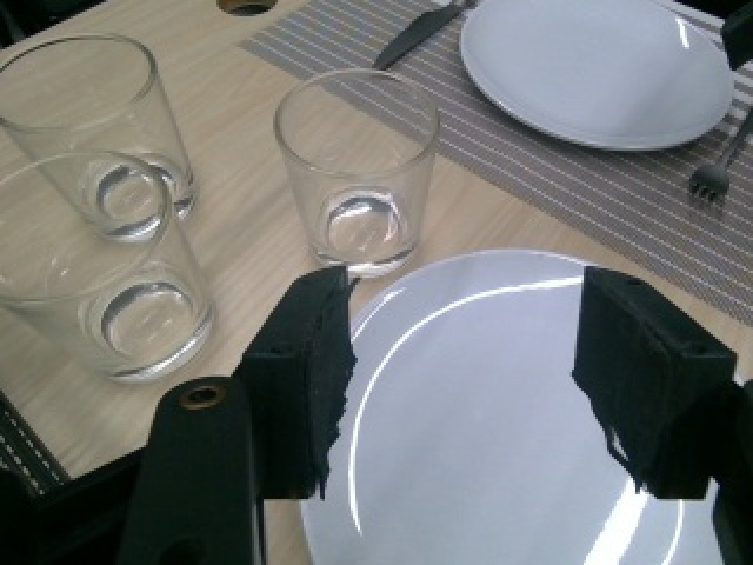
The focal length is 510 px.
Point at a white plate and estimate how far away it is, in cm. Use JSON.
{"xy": [601, 69], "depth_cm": 39.1}
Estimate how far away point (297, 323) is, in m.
0.082
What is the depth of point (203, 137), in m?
0.336
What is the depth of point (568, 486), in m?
0.224
